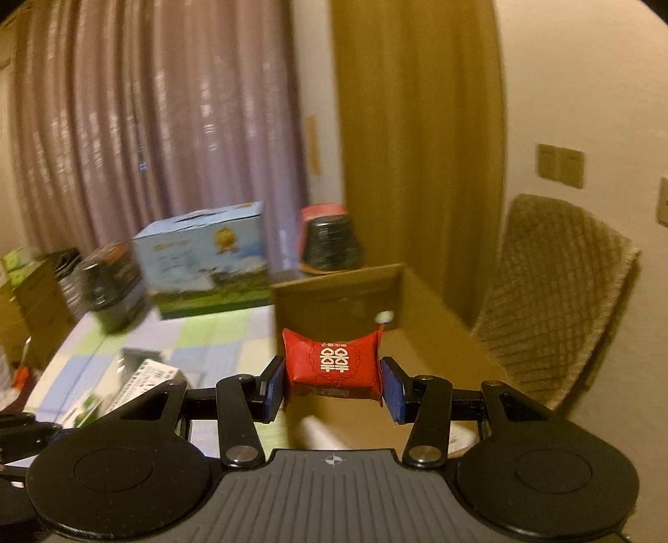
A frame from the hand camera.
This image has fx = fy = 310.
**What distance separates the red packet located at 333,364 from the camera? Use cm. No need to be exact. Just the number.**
13

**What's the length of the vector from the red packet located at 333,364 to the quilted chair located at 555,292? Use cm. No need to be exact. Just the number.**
71

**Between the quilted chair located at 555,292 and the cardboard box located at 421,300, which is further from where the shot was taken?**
quilted chair

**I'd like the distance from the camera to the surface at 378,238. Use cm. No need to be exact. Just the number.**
82

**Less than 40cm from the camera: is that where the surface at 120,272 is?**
Nope.

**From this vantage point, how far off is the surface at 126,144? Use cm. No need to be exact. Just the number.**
120

